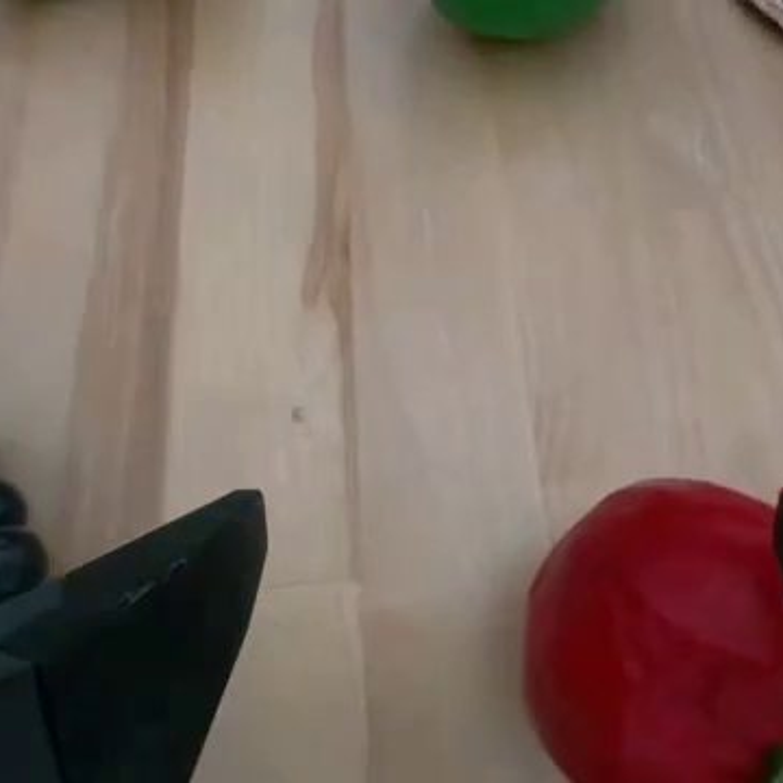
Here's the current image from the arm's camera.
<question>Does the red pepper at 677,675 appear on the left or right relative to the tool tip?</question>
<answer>Easy: right.</answer>
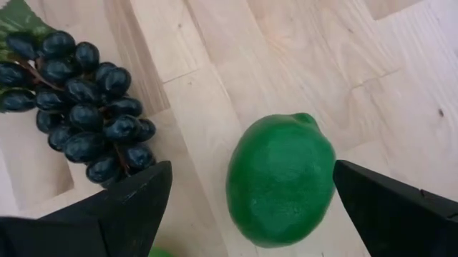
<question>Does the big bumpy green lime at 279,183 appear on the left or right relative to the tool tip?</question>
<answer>Easy: right.</answer>
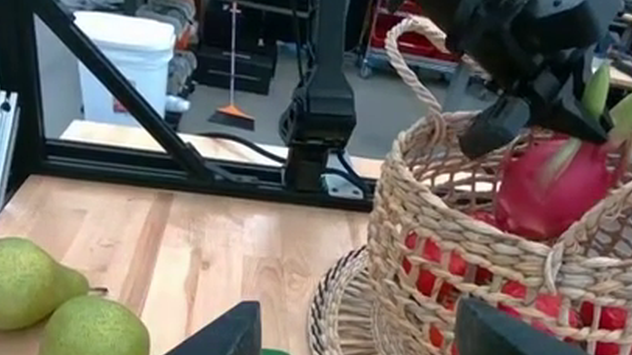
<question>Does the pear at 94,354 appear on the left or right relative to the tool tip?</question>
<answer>Easy: left.</answer>
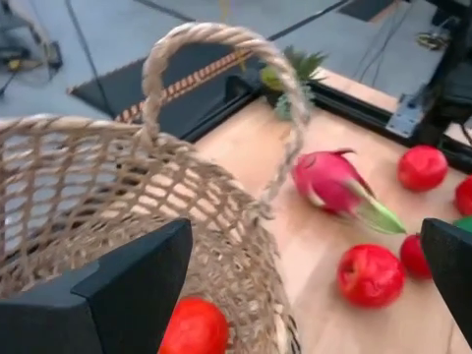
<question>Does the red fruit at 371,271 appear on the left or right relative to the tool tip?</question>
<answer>Easy: right.</answer>
